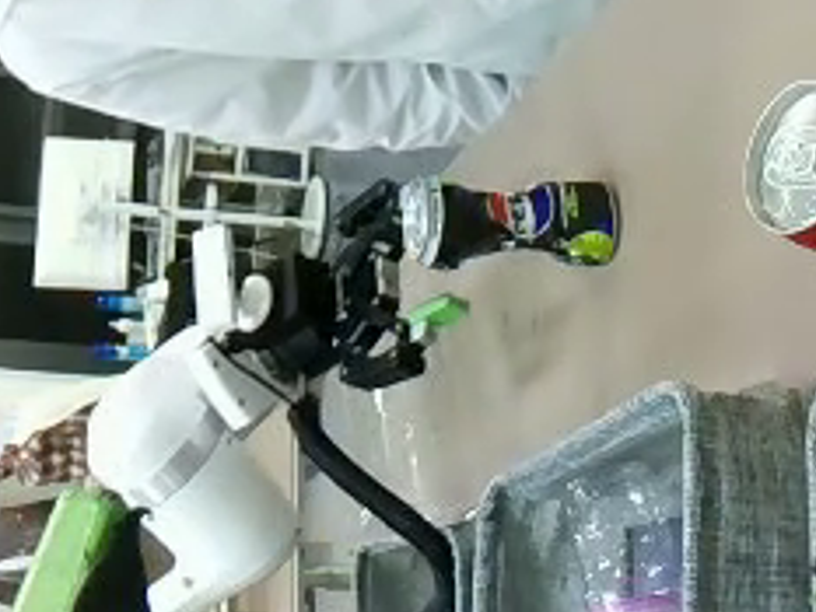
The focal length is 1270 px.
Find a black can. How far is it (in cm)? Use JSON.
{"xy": [450, 222], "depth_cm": 79.4}
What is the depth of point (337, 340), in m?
0.887
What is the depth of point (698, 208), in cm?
71.0
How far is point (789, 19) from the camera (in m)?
0.633
